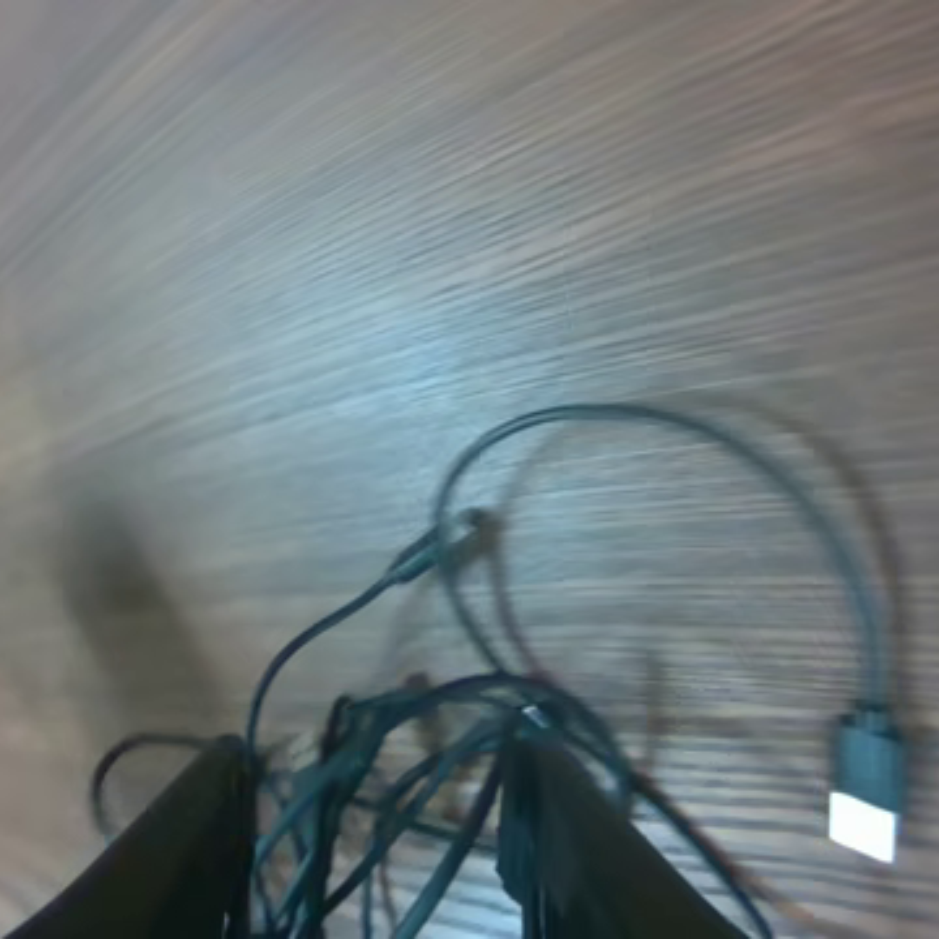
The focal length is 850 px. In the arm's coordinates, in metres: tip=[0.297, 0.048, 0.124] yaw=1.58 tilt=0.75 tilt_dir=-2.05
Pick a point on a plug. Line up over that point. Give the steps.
Plug: at (869, 752)
Spot straight below the gripper: (756, 571)
Offset right in the picture ≈ 0.027 m
Offset up in the picture ≈ -0.036 m
Picture right, in the arm's axes = (cos(yaw), sin(yaw)) = (cos(1.58), sin(1.58)) = (-0.009, 1.000)
Picture up, in the arm's axes = (-sin(yaw), cos(yaw)) = (-1.000, -0.009)
Move = offset right * picture right + offset up * picture up = 0.027 * (-0.009, 1.000) + (-0.036) * (-1.000, -0.009) = (0.036, 0.027) m
Target = tip + move = (0.297, 0.048) + (0.036, 0.027) = (0.333, 0.075) m
Distance to move = sqrt(0.036^2 + 0.027^2) = 0.045 m
Already lined up (within 0.02 m)? 0.045 >= 0.02, so no
